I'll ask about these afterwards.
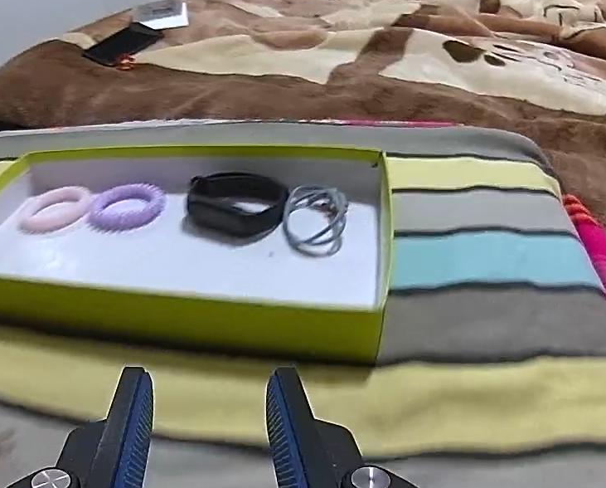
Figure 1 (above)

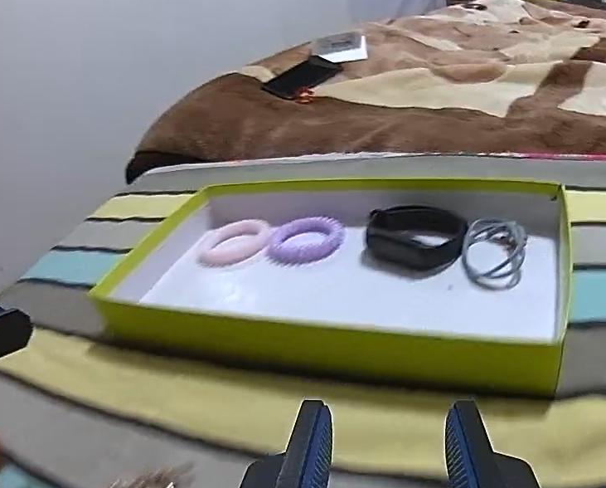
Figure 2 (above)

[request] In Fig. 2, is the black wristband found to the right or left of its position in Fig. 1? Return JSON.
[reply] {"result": "right"}
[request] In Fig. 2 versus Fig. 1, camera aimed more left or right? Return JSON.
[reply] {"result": "left"}
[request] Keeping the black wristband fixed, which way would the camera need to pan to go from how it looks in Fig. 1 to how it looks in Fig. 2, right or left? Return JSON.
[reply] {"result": "left"}
